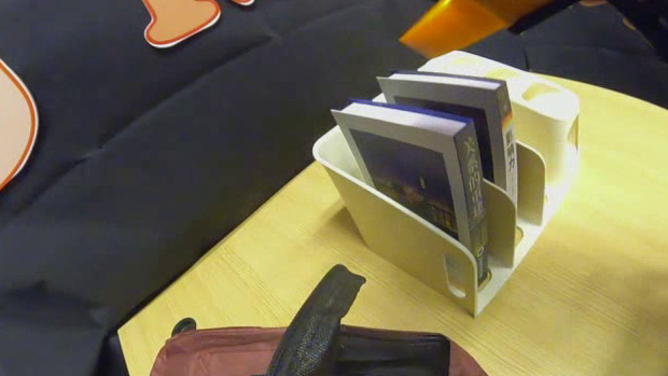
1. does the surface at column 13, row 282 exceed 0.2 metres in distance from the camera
yep
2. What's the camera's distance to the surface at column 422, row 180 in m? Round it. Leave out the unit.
0.33
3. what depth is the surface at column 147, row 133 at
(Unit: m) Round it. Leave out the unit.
0.45
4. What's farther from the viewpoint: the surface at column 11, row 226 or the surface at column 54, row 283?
surface at column 54, row 283
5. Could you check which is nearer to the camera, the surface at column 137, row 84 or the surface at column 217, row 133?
surface at column 137, row 84
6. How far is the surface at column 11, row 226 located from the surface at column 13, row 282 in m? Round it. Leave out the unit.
0.12
